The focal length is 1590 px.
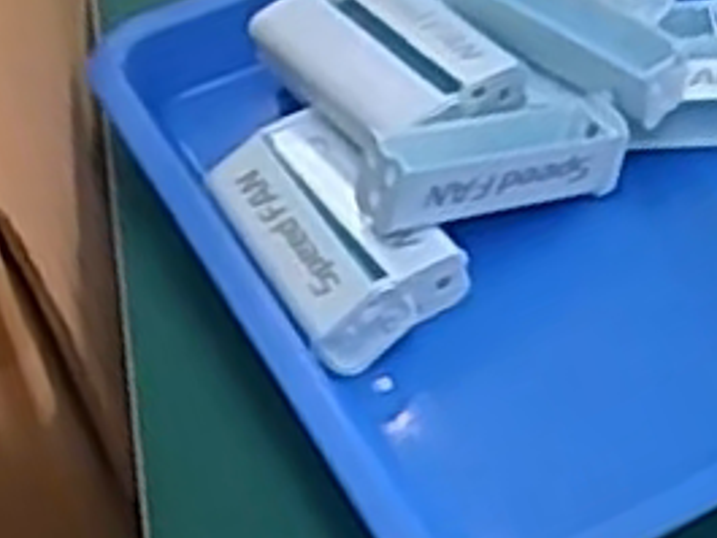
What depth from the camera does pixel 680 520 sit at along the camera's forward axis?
1.546 ft

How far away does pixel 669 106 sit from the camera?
1.969 ft

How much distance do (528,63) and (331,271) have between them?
125 millimetres

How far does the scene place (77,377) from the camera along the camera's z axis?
0.548 metres

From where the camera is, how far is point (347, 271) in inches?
21.99

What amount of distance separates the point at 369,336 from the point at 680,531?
141 millimetres

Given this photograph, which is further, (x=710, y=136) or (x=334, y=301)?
(x=710, y=136)

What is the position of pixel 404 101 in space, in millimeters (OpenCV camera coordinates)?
(17, -62, 585)

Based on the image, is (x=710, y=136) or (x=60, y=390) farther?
(x=710, y=136)

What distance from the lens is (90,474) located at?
576 millimetres

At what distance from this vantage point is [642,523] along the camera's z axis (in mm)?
471

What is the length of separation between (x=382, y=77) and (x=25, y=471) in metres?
0.193

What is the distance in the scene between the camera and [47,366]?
0.541 meters

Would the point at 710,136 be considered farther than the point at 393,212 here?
Yes

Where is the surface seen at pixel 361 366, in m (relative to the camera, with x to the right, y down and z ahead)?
(0.001, 0.034, 0.565)

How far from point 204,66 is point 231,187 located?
92 millimetres

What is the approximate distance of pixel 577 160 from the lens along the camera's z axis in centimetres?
58.9

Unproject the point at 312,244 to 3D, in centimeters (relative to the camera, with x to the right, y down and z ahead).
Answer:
(-1.6, -0.9, 57.5)

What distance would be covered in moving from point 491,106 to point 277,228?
0.092 m

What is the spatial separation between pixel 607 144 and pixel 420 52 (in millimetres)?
80

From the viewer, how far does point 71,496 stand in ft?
1.894
